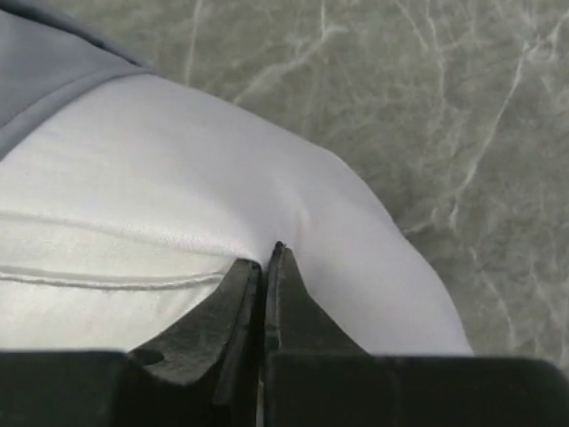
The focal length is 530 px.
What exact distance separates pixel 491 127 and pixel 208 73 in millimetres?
251

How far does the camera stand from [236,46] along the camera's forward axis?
0.474 metres

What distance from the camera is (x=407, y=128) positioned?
44.9 cm

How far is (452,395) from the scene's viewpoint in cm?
3.3

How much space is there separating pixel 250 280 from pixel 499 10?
1.447 feet

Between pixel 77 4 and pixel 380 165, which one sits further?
pixel 77 4

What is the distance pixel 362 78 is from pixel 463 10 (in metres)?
0.110

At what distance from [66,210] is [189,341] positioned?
0.115m

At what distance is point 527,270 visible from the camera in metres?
0.423

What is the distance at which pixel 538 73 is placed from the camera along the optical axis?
0.446 m

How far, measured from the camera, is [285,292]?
10.7cm

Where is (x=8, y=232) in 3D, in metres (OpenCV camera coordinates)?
(-0.097, 0.007, 0.186)

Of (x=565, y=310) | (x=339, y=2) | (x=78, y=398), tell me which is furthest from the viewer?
(x=339, y=2)

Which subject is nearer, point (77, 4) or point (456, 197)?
point (456, 197)

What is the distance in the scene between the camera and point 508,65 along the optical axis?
1.476 ft

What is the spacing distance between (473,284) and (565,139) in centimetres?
14.5

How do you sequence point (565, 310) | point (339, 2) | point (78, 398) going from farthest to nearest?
point (339, 2)
point (565, 310)
point (78, 398)

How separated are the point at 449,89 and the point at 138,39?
285 mm

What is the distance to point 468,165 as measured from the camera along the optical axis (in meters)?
0.440

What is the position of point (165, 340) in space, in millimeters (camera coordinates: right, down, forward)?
(-19, 20, 84)

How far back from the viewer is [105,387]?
1.31 inches

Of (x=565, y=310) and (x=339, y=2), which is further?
(x=339, y=2)

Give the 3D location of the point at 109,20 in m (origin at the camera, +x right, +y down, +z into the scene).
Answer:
(-0.164, -0.181, 0.490)
